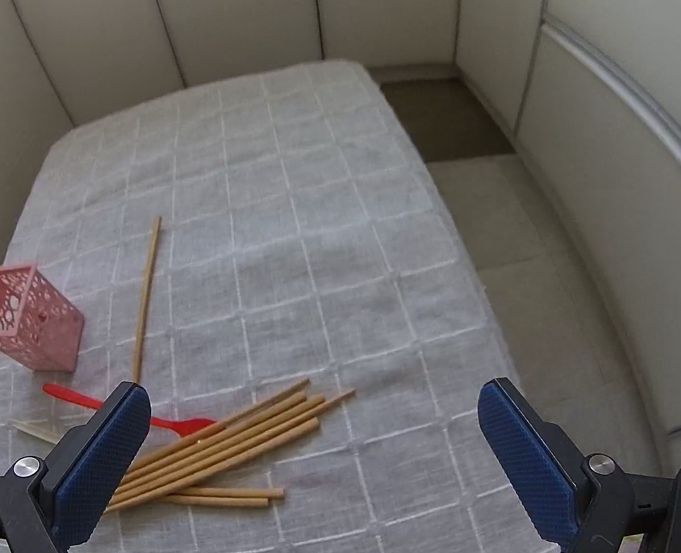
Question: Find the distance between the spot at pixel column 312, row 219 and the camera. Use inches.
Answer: 16 in

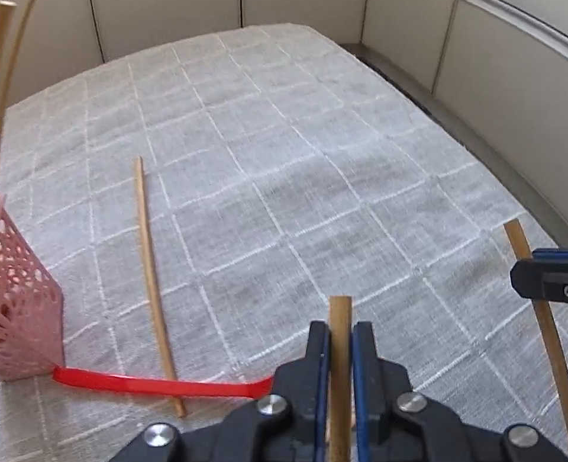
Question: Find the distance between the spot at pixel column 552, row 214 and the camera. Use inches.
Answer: 23 in

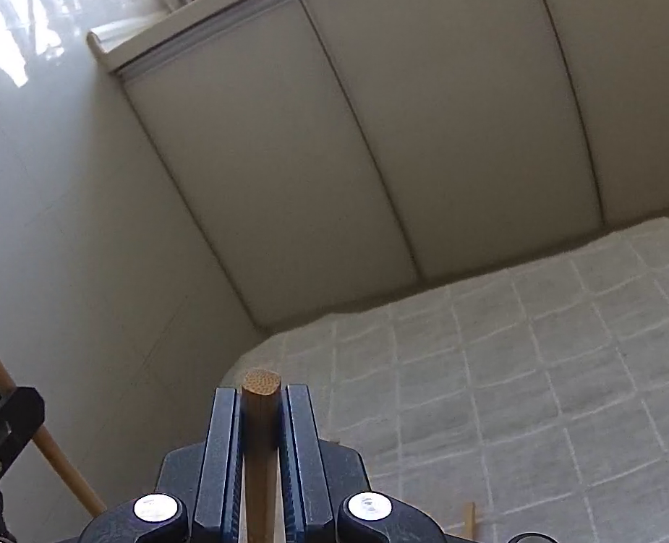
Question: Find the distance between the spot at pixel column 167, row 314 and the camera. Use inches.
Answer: 35 in

